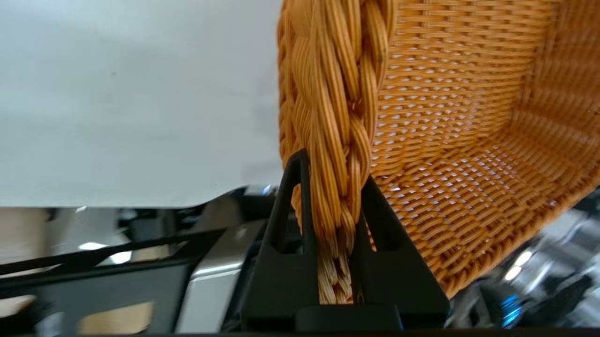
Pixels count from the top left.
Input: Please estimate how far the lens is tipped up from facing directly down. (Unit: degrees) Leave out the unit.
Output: 45
